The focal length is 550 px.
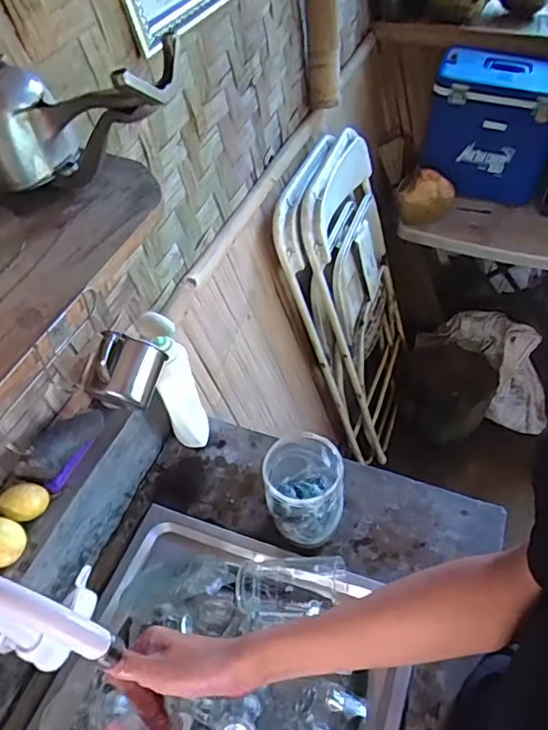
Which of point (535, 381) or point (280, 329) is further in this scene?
point (535, 381)

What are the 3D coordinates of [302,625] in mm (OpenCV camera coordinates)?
(24, 224, 464)

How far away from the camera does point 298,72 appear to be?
1.306 meters

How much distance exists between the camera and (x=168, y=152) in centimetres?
91.6

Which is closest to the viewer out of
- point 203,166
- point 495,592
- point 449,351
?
point 495,592

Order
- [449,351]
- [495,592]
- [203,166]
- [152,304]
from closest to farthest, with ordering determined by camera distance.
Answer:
[495,592], [152,304], [203,166], [449,351]

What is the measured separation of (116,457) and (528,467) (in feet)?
4.732

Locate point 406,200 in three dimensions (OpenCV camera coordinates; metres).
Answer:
(0.366, -0.453, 1.519)

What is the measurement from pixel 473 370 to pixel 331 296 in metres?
0.650

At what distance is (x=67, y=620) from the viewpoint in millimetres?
387

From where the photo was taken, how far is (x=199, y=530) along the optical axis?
0.769 metres

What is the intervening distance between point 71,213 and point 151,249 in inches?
12.63

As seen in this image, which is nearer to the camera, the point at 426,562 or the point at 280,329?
the point at 426,562

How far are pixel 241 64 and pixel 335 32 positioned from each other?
0.572 m

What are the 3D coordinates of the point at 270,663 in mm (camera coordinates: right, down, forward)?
(-3, 253, 456)

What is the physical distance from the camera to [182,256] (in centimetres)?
97.9

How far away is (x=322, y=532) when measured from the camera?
72.4 cm

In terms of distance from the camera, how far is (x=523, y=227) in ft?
5.326

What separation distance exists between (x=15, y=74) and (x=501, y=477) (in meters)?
1.700

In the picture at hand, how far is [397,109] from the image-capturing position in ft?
6.222

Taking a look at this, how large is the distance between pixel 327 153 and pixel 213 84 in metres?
0.382

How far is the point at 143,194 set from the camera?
1.881ft

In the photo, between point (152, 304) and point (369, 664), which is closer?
point (369, 664)
